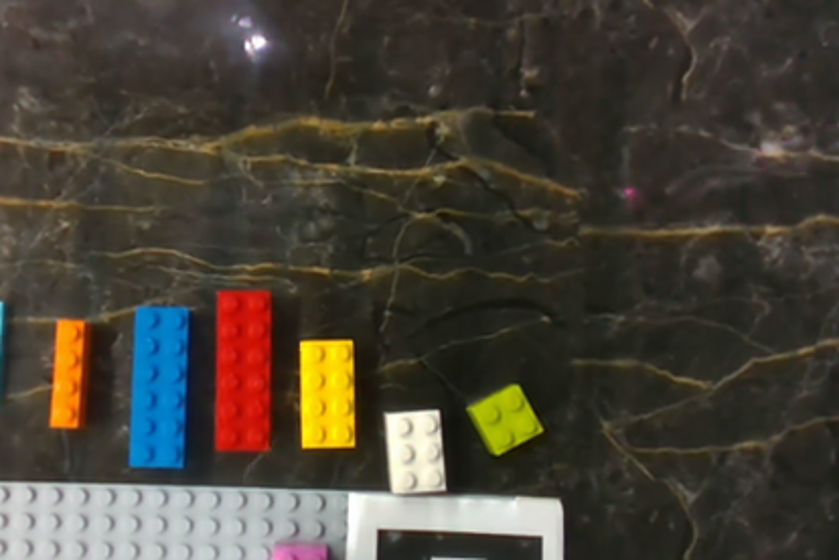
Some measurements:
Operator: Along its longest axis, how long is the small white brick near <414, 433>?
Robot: 2.3 cm.
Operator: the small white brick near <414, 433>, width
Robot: 1.6 cm.
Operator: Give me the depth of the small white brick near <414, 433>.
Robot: 27.5 cm.
